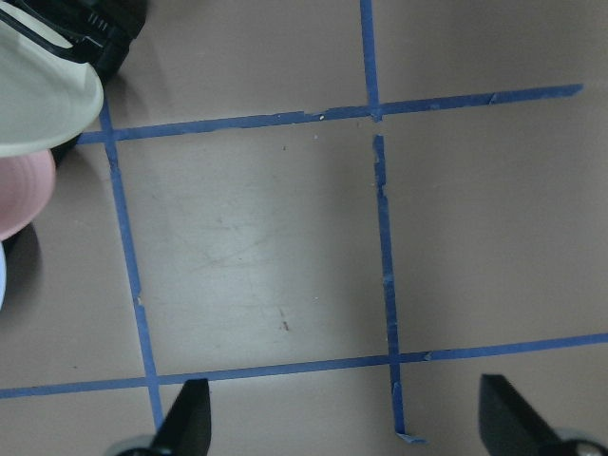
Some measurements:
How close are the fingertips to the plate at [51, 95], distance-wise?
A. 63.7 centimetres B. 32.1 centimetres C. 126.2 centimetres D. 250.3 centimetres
B
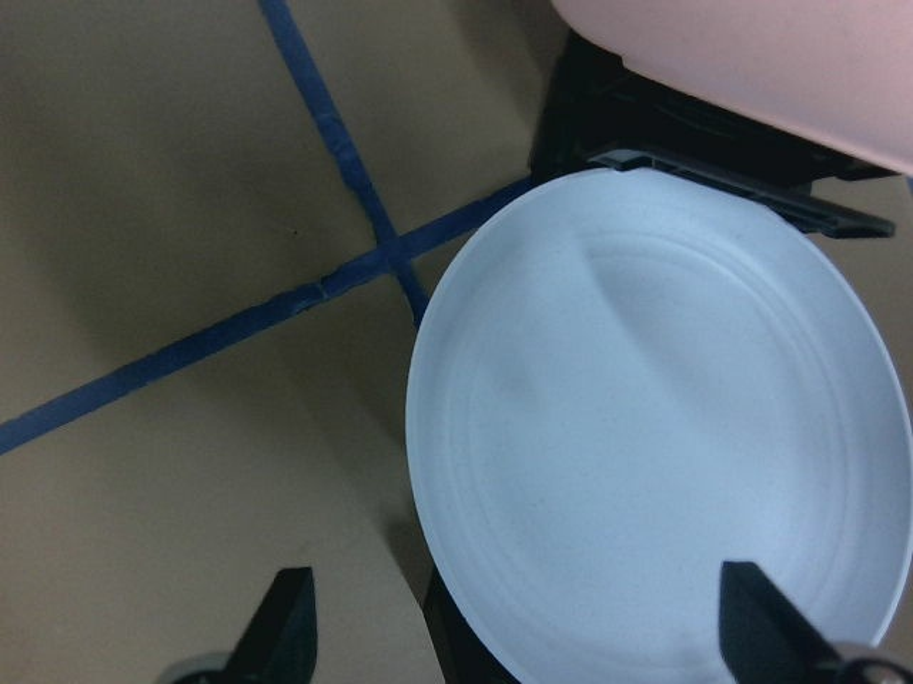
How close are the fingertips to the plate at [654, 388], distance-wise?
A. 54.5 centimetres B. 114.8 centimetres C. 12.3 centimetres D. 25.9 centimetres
C
